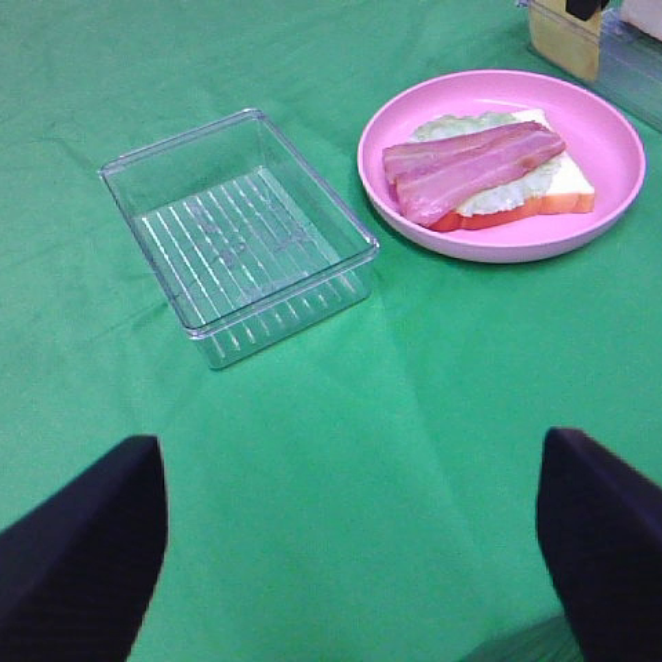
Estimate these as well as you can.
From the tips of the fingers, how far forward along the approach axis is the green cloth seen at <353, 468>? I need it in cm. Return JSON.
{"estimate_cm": 22.7}

